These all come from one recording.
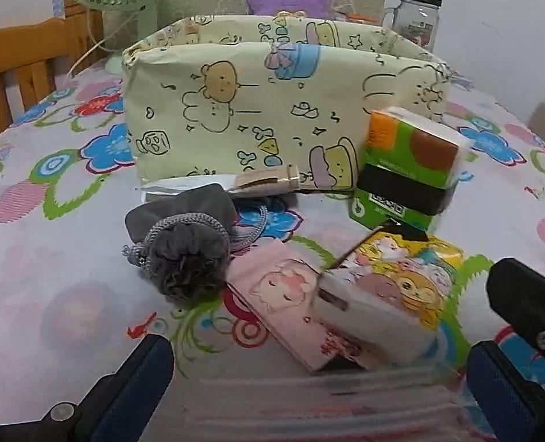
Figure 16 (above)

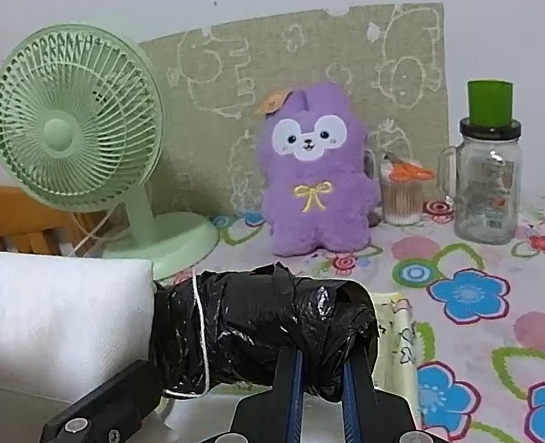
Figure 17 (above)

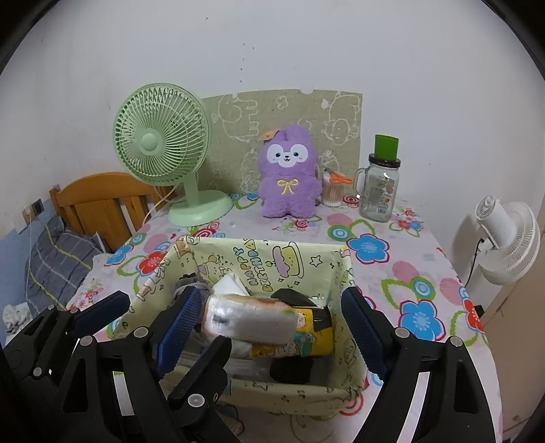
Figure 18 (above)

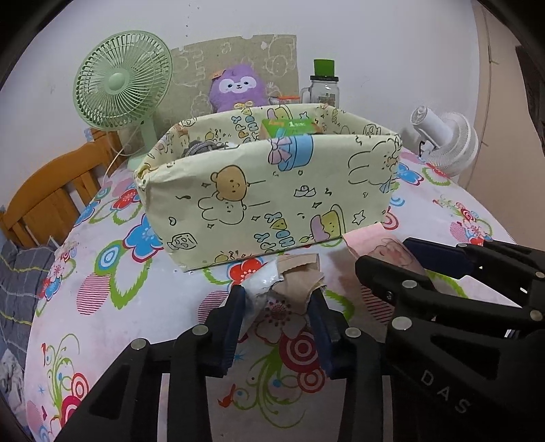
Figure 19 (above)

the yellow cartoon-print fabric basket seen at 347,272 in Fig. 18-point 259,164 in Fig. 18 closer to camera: yellow cartoon-print fabric basket seen at 347,272 in Fig. 18
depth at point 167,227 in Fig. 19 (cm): 13.2
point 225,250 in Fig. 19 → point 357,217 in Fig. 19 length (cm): 11.5
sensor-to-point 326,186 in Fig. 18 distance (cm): 47.6
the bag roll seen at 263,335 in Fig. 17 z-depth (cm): 12.8
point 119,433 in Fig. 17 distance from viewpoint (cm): 11.1
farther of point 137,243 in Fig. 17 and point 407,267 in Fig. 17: point 137,243 in Fig. 17
